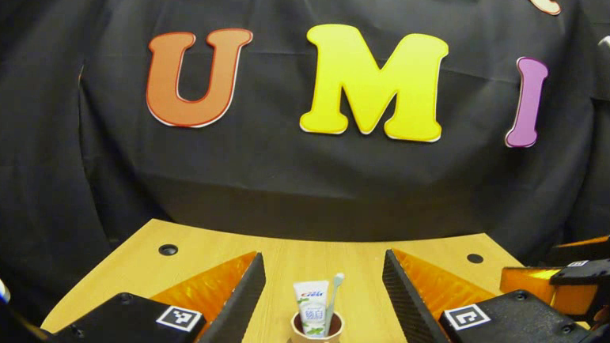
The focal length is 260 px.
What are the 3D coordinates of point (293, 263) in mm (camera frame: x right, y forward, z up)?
(-31, 537, -239)

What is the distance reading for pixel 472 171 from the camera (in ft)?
1.81

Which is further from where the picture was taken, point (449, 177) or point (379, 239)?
point (379, 239)

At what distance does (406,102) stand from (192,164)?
542 millimetres

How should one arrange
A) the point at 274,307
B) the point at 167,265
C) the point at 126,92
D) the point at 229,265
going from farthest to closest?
the point at 126,92, the point at 167,265, the point at 274,307, the point at 229,265

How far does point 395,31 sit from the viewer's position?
1.542ft

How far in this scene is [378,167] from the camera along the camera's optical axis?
0.56 metres

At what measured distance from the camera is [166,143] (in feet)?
1.89

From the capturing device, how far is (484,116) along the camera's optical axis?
0.49m

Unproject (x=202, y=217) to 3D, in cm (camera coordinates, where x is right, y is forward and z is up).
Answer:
(-27.8, 63.3, -14.6)

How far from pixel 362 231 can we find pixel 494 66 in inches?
24.27

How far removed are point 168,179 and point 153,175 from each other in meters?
0.05

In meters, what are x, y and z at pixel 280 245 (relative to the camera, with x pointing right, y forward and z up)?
(-0.064, 0.607, -0.212)

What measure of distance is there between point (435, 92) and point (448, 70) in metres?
0.08

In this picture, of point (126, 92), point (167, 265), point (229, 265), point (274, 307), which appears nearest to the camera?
point (229, 265)

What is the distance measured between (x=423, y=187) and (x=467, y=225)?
26.5 cm

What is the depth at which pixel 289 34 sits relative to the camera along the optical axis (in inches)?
19.84

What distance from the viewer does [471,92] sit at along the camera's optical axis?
484mm

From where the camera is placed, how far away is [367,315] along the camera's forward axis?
377mm

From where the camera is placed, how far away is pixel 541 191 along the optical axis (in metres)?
0.56

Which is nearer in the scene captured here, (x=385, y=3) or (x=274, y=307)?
(x=274, y=307)

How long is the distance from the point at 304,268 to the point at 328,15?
0.66m

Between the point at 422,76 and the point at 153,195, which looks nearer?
the point at 422,76
